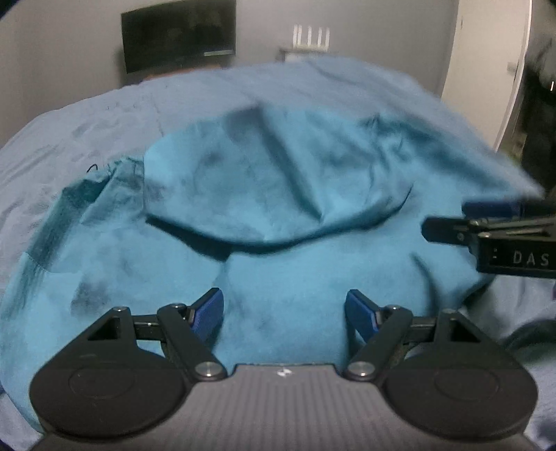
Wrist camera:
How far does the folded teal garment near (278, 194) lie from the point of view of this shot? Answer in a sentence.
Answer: The folded teal garment near (278, 194) appears at a camera distance of 298 mm.
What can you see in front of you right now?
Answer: I see a loosely folded piece of teal fabric lying on a bed with a pale floral sheet, with black gripper parts in the foreground.
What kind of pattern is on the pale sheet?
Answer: A small floral print
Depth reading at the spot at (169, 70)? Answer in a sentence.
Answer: By my estimate, the spot at (169, 70) is 1347 mm from the camera.
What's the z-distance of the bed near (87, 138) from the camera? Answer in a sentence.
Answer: The z-distance from the camera to the bed near (87, 138) is 385 mm.
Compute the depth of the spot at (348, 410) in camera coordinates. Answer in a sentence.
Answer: Looking through the camera, the spot at (348, 410) is about 46 mm away.
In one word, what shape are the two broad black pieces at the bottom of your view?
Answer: Round
